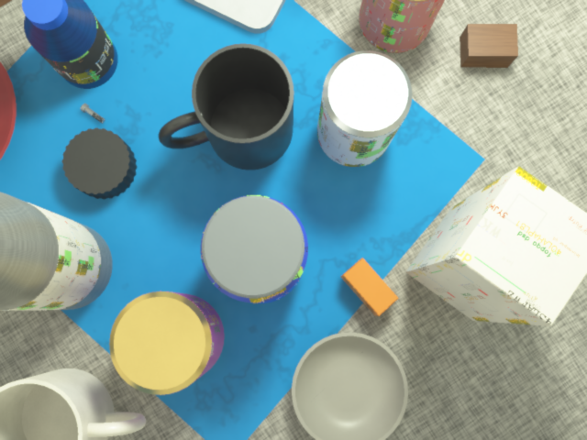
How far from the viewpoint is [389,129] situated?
0.54 meters

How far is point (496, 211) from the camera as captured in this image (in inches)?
17.88

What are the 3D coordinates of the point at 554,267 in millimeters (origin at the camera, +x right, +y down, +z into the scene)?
(160, 29, 450)

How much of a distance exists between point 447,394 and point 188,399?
223 millimetres

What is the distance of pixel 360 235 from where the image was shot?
64.6 cm

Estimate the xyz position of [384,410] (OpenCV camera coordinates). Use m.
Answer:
(0.077, 0.161, 0.619)

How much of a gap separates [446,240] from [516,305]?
0.09 metres

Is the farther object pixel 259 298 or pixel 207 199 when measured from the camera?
pixel 207 199

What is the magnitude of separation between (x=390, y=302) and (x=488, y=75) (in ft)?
0.75

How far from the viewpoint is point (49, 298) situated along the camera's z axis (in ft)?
1.69

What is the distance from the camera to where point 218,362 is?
63.3 centimetres

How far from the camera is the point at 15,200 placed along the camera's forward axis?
1.507 feet

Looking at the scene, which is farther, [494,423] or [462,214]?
[494,423]

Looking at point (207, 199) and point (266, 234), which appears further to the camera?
point (207, 199)

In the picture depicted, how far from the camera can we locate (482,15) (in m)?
0.67

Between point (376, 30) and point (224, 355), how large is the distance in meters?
0.31

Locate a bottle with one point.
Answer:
(71,40)

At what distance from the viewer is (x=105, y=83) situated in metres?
0.66

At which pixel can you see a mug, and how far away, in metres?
[53,412], 0.624 metres
